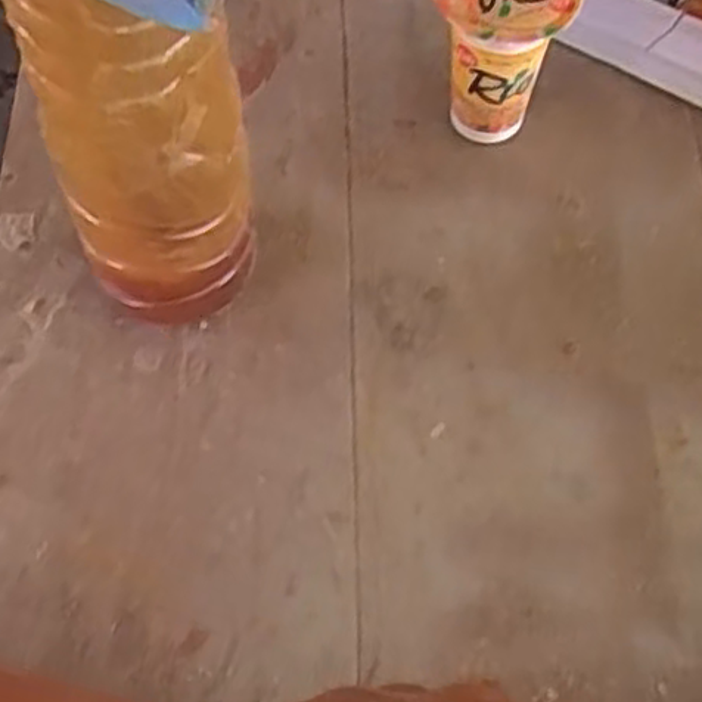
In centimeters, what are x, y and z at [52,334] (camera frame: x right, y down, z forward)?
(-15.7, -0.9, 50.0)

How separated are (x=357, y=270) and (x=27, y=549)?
22.5cm

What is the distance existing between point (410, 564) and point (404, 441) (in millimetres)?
63

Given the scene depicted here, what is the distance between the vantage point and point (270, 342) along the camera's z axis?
1.650ft

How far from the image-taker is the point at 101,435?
478 millimetres

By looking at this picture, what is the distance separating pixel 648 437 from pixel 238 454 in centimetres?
20.4

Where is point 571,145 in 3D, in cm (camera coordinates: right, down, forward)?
(13.0, -12.1, 57.9)

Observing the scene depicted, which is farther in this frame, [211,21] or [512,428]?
[512,428]

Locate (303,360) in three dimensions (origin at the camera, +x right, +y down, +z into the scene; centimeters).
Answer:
(-2.5, 0.5, 50.2)

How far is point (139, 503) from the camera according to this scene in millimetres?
465

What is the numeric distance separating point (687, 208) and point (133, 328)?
31.0cm

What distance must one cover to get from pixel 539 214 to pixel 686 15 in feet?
0.483

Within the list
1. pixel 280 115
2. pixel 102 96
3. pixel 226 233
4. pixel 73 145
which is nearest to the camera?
pixel 102 96

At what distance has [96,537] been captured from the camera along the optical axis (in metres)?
0.454

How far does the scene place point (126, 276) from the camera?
461 millimetres

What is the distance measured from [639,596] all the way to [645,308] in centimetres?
15.3

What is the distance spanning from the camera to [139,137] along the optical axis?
368 millimetres

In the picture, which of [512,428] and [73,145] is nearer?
[73,145]

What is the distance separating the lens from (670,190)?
55.0cm

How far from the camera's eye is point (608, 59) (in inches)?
23.45

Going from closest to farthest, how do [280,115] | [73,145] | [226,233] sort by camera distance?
[73,145]
[226,233]
[280,115]

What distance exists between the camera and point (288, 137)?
0.586 m

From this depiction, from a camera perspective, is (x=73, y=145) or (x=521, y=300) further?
(x=521, y=300)
